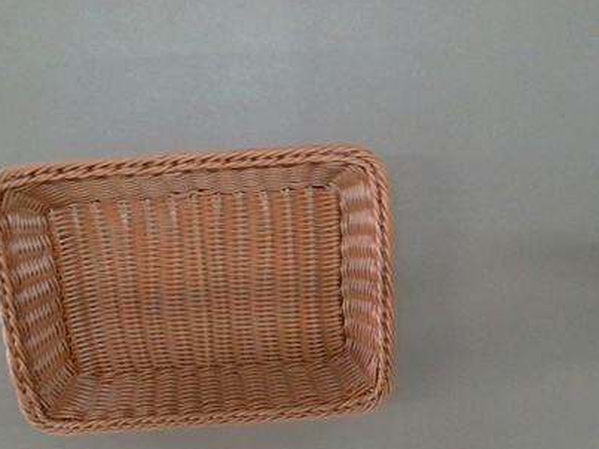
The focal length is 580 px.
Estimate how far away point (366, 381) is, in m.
0.54
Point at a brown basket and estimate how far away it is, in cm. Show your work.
Location: (190, 287)
Endpoints: (182, 153), (200, 423)
Apparent size = √((200 − 182)² + (423 − 153)²) = 271 px
True size ≈ 24.2 cm
Depth = focal length × true size / apparent size = 580 × 24.2 / 271 = 51.8 cm
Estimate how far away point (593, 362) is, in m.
0.59
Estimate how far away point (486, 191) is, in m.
0.55
